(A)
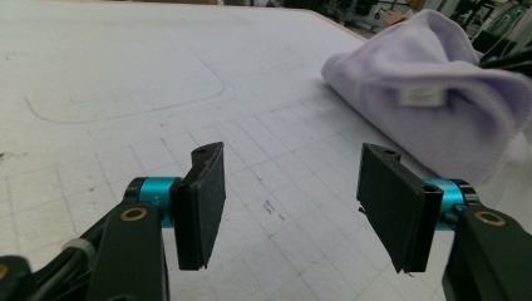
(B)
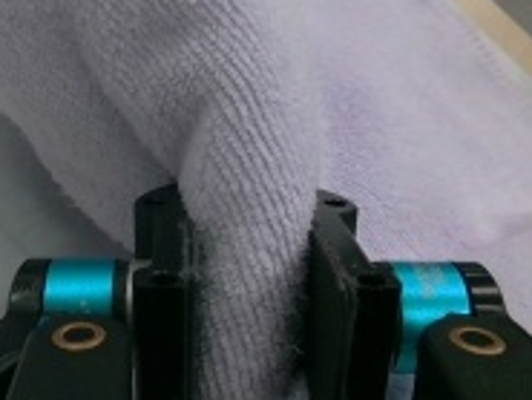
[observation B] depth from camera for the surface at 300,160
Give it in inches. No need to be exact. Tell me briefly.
Its depth is about 3 inches.
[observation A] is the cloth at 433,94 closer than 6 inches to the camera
Nope
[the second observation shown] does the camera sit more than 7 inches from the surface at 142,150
Nope
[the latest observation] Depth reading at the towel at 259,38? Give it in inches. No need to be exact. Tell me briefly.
Estimated at 3 inches.
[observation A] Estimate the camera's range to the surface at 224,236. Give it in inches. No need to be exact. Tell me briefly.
Approximately 6 inches.
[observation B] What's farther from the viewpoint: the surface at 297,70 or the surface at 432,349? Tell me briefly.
My answer is the surface at 297,70.
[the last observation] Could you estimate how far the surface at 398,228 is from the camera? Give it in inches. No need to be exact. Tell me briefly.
Estimated at 5 inches.
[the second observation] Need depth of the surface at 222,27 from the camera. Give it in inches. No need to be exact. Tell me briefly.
About 3 inches from the camera.
